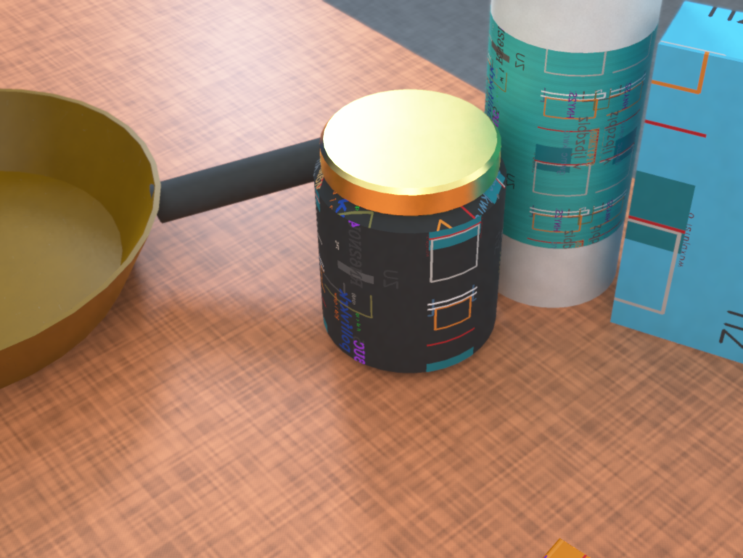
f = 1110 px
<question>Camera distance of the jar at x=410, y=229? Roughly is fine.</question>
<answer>48cm</answer>
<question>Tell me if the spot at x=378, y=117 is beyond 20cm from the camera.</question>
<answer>yep</answer>
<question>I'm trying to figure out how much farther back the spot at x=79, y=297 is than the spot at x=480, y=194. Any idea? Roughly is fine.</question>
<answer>10cm</answer>
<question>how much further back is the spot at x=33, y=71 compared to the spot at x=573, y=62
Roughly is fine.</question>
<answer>28cm</answer>
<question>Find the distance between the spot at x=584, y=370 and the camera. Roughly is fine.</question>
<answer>54cm</answer>
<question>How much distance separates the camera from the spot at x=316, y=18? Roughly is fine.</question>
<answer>81cm</answer>
